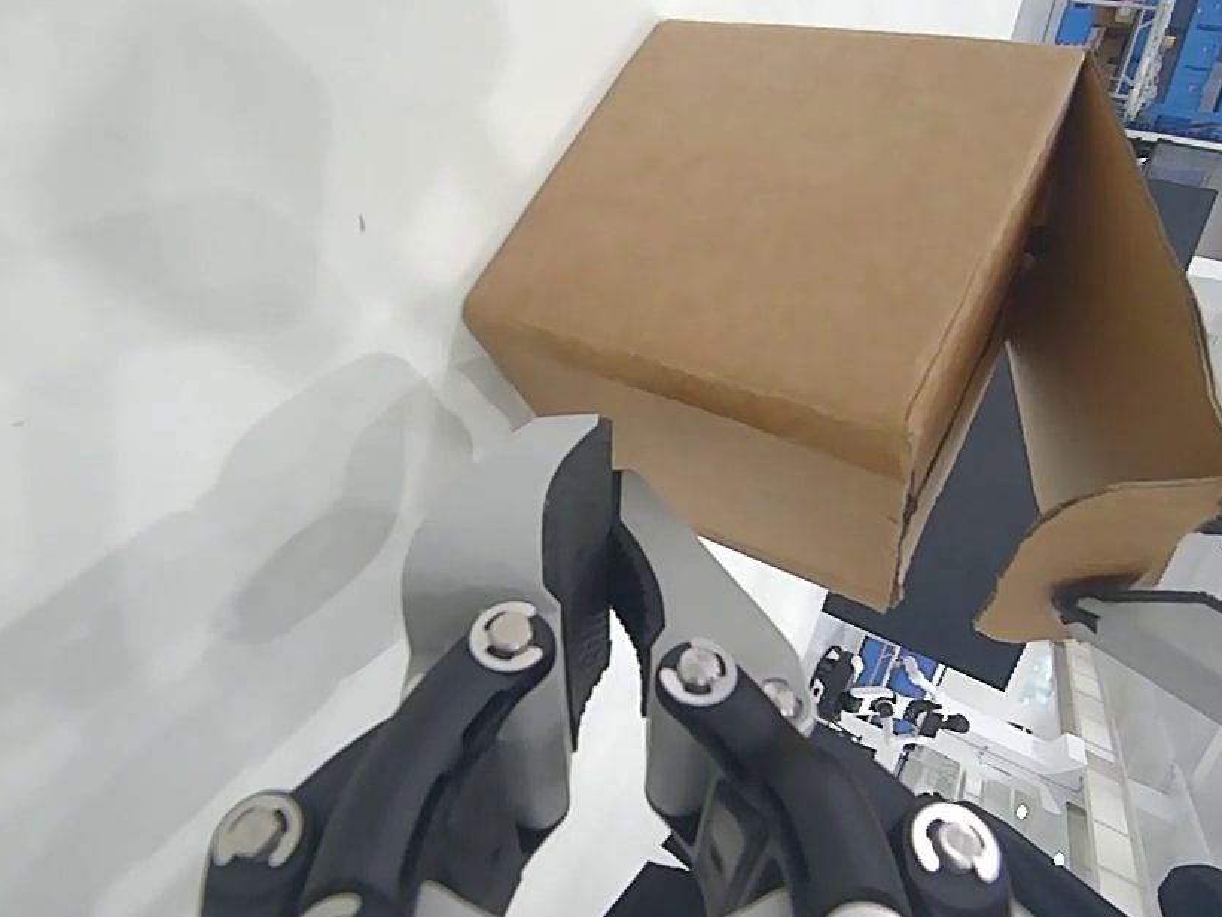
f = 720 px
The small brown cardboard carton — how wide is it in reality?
4.8 inches
